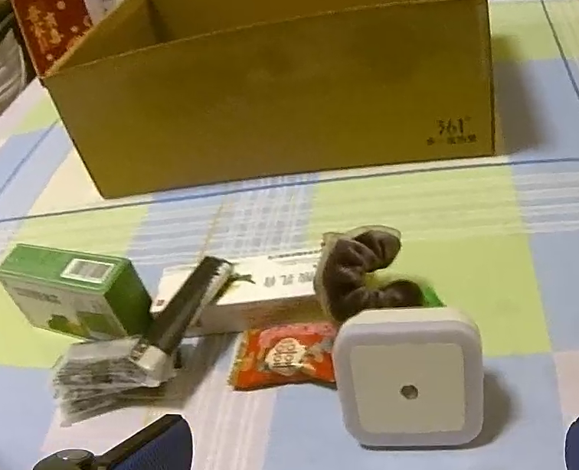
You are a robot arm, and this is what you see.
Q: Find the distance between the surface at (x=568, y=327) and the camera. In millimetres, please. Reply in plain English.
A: The distance between the lens and the surface at (x=568, y=327) is 287mm.
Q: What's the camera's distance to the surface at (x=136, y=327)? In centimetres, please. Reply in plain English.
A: The surface at (x=136, y=327) lies at roughly 34.7cm from the camera.
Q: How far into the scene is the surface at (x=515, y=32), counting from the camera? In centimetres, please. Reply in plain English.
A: The camera sees the surface at (x=515, y=32) at a depth of 57.4cm.
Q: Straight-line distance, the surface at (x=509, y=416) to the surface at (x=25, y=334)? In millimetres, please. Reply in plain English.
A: The actual distance between the surface at (x=509, y=416) and the surface at (x=25, y=334) is close to 339mm.
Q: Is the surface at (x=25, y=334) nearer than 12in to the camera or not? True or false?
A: false
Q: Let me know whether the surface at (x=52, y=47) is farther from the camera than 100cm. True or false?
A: false
